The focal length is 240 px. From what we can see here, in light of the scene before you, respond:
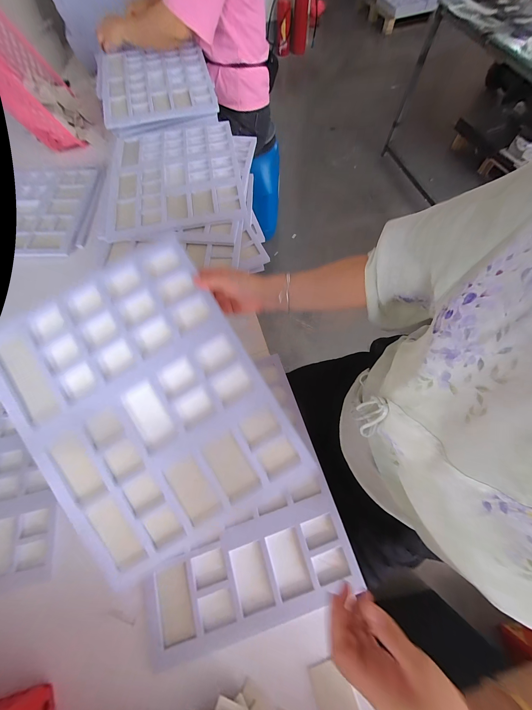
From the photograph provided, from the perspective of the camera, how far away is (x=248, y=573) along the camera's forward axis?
1.303 feet

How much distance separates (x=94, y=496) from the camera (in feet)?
1.132

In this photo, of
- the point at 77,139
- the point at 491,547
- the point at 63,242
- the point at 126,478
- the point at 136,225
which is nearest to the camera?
the point at 491,547

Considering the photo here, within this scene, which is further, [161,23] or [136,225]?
[161,23]

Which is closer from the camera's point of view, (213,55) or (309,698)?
(309,698)

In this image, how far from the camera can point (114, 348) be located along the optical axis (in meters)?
0.355

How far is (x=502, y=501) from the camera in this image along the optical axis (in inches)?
6.84

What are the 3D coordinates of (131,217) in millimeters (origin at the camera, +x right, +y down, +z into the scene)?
(-328, -336, 576)

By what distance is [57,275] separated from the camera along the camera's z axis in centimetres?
66.2

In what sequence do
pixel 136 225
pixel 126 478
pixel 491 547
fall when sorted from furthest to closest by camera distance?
pixel 136 225 > pixel 126 478 > pixel 491 547

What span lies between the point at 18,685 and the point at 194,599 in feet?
0.893

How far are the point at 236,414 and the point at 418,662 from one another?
30.0cm

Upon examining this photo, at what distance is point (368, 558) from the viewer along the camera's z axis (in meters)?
0.440

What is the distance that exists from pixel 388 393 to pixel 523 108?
2568 mm

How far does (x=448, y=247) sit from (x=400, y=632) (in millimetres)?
362

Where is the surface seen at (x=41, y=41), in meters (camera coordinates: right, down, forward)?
(-1.063, -1.487, 1.117)

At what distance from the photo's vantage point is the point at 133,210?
58.6 cm

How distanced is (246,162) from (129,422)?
731mm

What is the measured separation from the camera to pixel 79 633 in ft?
1.233

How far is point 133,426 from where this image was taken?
348mm

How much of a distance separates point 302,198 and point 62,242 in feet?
4.739

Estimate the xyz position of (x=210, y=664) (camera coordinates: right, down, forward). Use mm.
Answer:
(-85, 472, 360)

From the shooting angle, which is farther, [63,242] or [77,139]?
[77,139]
